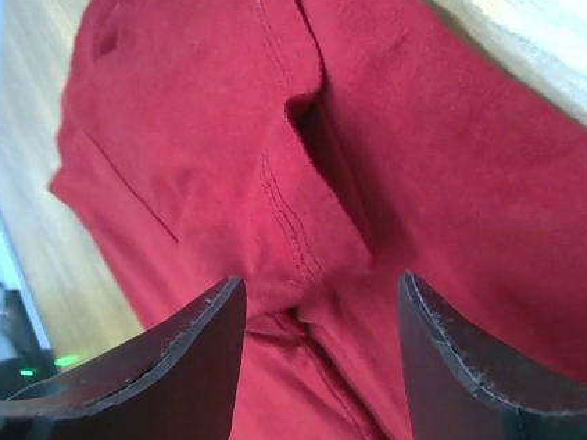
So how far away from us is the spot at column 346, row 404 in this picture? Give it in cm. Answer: I'd estimate 20.4 cm.
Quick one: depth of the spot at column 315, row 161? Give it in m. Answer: Estimated at 0.188 m.
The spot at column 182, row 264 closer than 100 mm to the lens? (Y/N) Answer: N.
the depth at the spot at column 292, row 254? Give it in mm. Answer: I'd say 184 mm.
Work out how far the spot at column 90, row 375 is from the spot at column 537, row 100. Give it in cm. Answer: roughly 11.9 cm
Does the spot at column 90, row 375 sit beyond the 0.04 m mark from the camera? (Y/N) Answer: Y.
